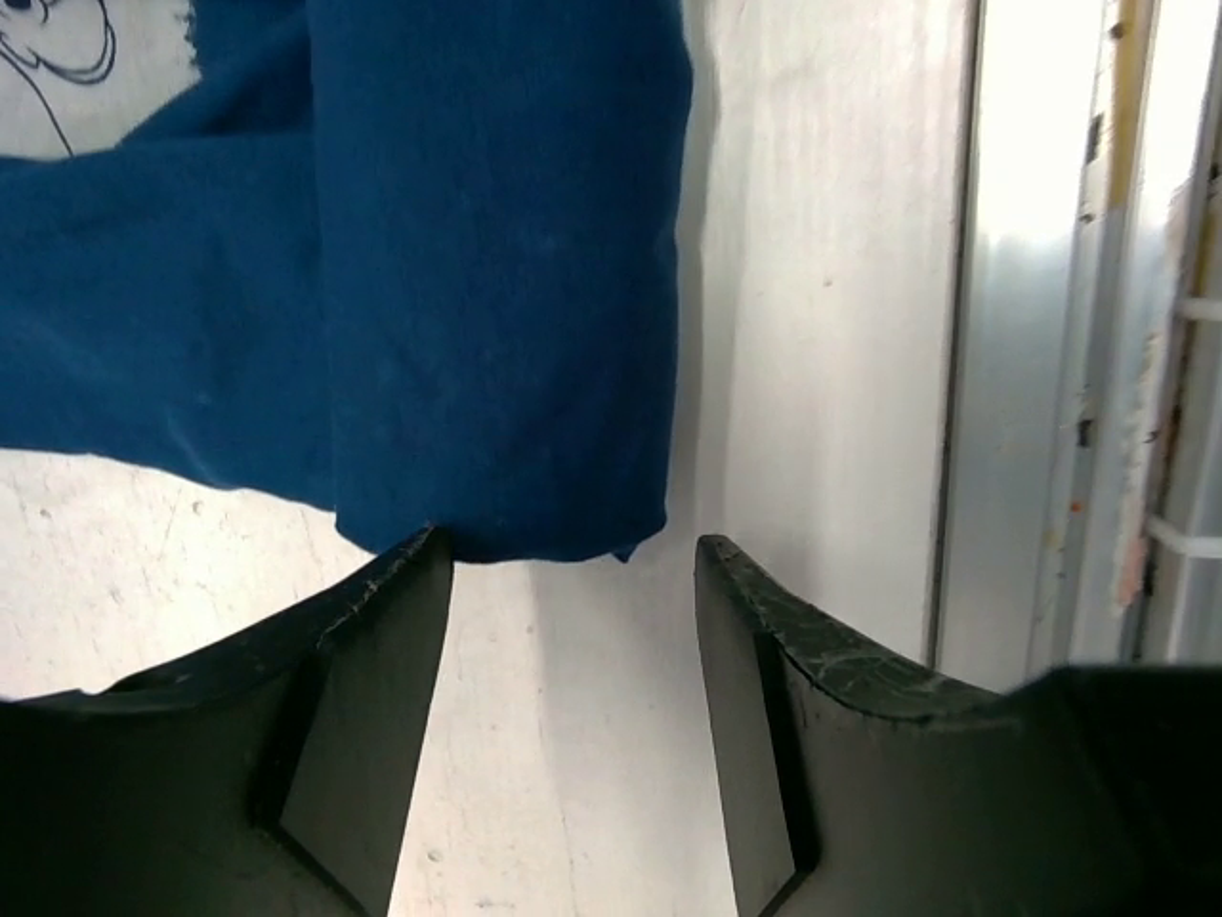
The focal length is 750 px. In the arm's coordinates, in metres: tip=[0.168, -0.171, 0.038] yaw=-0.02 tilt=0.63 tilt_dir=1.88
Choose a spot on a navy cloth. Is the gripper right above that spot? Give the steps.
Navy cloth: at (363, 285)
Where the gripper would land: (572, 546)
Error right in the picture ~ -0.037 m
Error up in the picture ~ 0.051 m
Picture right, in the arm's axes = (cos(yaw), sin(yaw)) = (cos(-0.02), sin(-0.02)) = (1.000, -0.020)
Picture up, in the arm's axes = (-sin(yaw), cos(yaw)) = (0.020, 1.000)
Move = error right * picture right + error up * picture up = -0.037 * (1.000, -0.020) + 0.051 * (0.020, 1.000) = (-0.036, 0.052) m
New position = tip + move = (0.168, -0.171) + (-0.036, 0.052) = (0.132, -0.119) m
Length of the move = sqrt((-0.036)**2 + 0.052**2) = 0.063 m
Lined up (within 0.02 m)? 0.063 >= 0.02, so no
